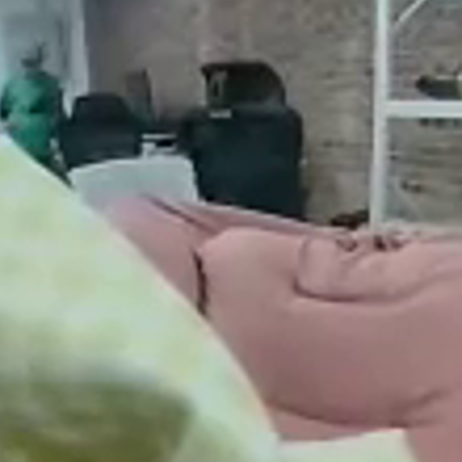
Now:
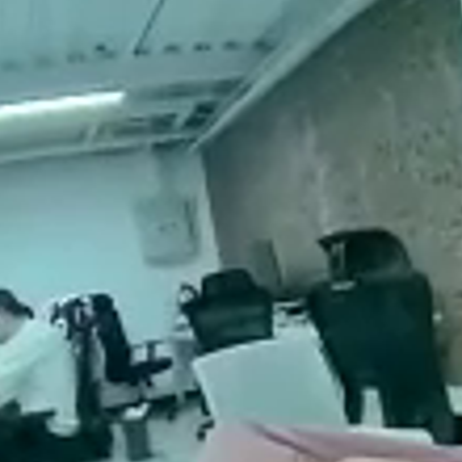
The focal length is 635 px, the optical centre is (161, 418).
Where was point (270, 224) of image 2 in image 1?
[147, 52]
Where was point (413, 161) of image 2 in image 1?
[298, 7]
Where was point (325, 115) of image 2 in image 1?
out of view
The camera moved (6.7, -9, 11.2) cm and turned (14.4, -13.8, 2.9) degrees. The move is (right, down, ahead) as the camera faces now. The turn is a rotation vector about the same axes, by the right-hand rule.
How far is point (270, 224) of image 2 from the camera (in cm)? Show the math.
Same point in image 1: (147, 52)
Lens distortion: too large to triangulate
Estimated depth ≈ 488.9 cm
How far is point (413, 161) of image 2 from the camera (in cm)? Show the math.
Same point in image 1: (298, 7)
Lens distortion: too large to triangulate
Estimated depth ≈ 307.7 cm
